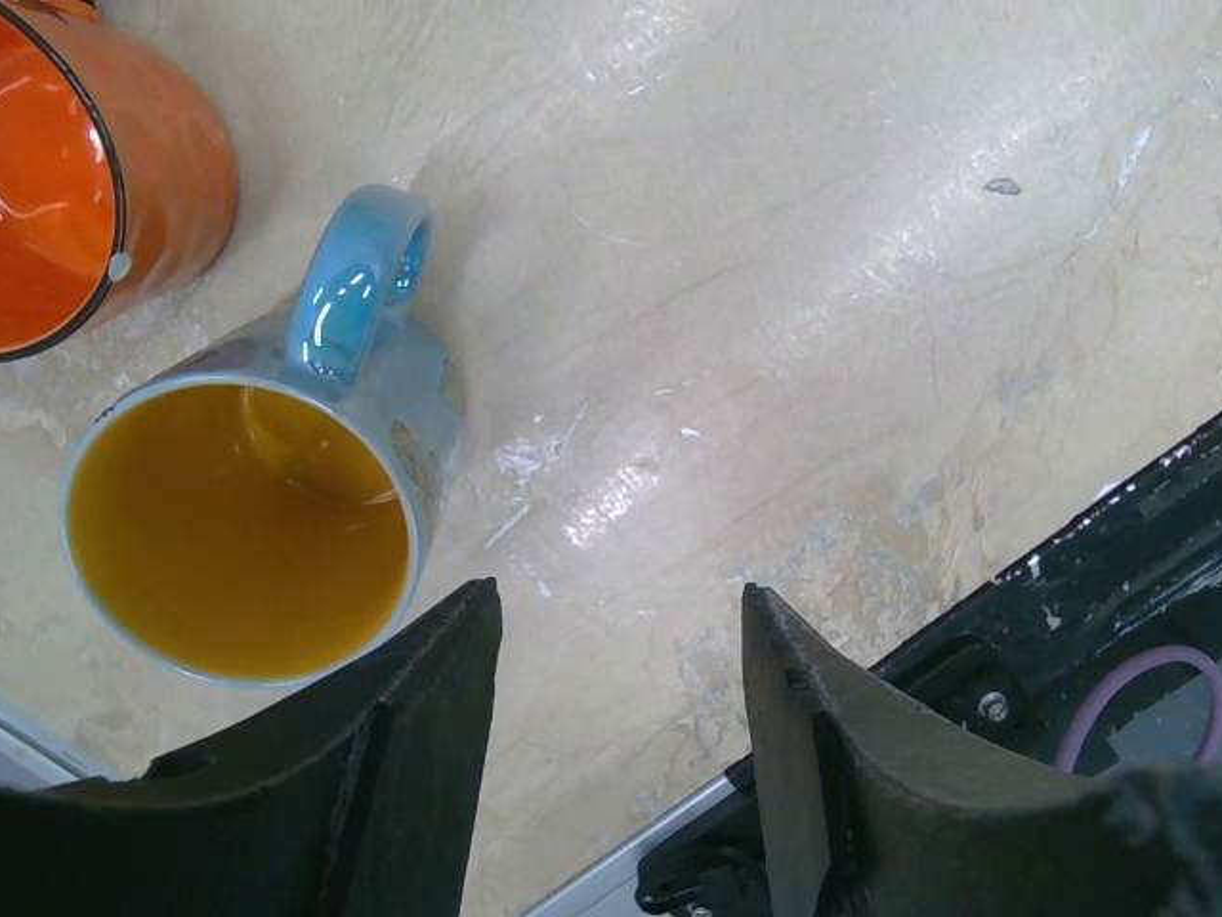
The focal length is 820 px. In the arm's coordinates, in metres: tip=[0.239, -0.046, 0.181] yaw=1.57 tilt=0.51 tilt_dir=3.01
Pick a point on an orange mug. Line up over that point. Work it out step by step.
Orange mug: pixel (41, 157)
Spot straight below the gripper: (605, 378)
Gap right in the image ≈ -0.179 m
Gap up in the image ≈ 0.078 m
Image right, in the arm's axes = (cos(yaw), sin(yaw)) = (cos(1.57), sin(1.57)) = (0.001, 1.000)
Image up, in the arm's axes = (-sin(yaw), cos(yaw)) = (-1.000, 0.001)
Move = gap right × image right + gap up × image up = -0.179 × (0.001, 1.000) + 0.078 × (-1.000, 0.001) = (-0.078, -0.179) m
New position = tip + move = (0.239, -0.046) + (-0.078, -0.179) = (0.161, -0.225) m
Length of the move = √((-0.078)² + (-0.179)²) = 0.195 m
Lined up before moving (within 0.02 m)? 0.195 ≥ 0.02, so no
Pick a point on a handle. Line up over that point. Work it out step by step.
Handle: pixel (367, 266)
Spot straight below the gripper: (605, 378)
Gap right in the image ≈ -0.057 m
Gap up in the image ≈ 0.052 m
Image right, in the arm's axes = (cos(yaw), sin(yaw)) = (cos(1.57), sin(1.57)) = (0.001, 1.000)
Image up, in the arm's axes = (-sin(yaw), cos(yaw)) = (-1.000, 0.001)
Move = gap right × image right + gap up × image up = -0.057 × (0.001, 1.000) + 0.052 × (-1.000, 0.001) = (-0.052, -0.057) m
New position = tip + move = (0.239, -0.046) + (-0.052, -0.057) = (0.187, -0.103) m
Length of the move = √((-0.052)² + (-0.057)²) = 0.077 m
Lined up before moving (within 0.02 m)? 0.077 ≥ 0.02, so no
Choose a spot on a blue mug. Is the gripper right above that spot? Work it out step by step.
Blue mug: pixel (260, 472)
Spot straight below the gripper: (605, 378)
Gap right in the image ≈ -0.119 m
Gap up in the image ≈ -0.023 m
Image right, in the arm's axes = (cos(yaw), sin(yaw)) = (cos(1.57), sin(1.57)) = (0.001, 1.000)
Image up, in the arm's axes = (-sin(yaw), cos(yaw)) = (-1.000, 0.001)
Move = gap right × image right + gap up × image up = -0.119 × (0.001, 1.000) + (-0.023) × (-1.000, 0.001) = (0.023, -0.119) m
New position = tip + move = (0.239, -0.046) + (0.023, -0.119) = (0.262, -0.165) m
Length of the move = √(0.023² + (-0.119)²) = 0.121 m
Lined up (within 0.02 m)? 0.121 ≥ 0.02, so no
